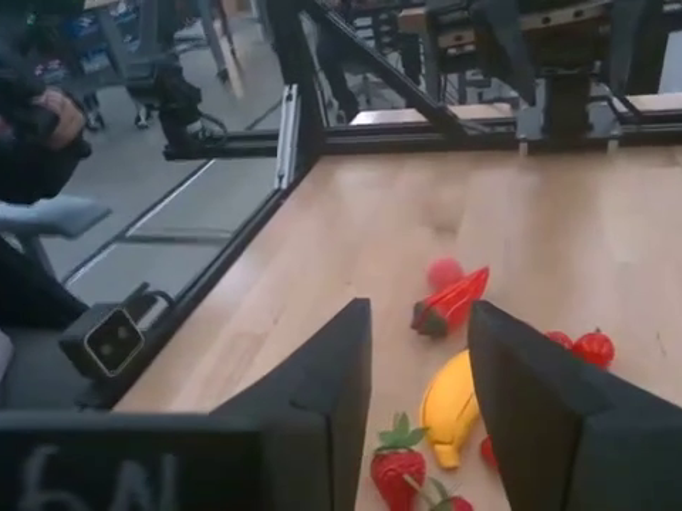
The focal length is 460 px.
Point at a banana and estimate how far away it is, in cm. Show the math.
Location: (451, 412)
Edges: (441, 370), (458, 465)
Size in the image = √((458 - 441)² + (465 - 370)²) = 97 px
Actual size ≈ 5.8 cm
Distance from the camera = focal length × actual size / size in the image = 460 × 5.8 / 97 = 27.5 cm
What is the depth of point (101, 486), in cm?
3.5
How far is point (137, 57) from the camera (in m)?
0.698
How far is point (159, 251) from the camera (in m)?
2.222
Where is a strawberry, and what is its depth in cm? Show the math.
Location: (399, 463)
Edges: (371, 462), (424, 462)
Size in the image = 424 - 371 = 53 px
Actual size ≈ 3.0 cm
Distance from the camera = focal length × actual size / size in the image = 460 × 3.0 / 53 = 26.0 cm
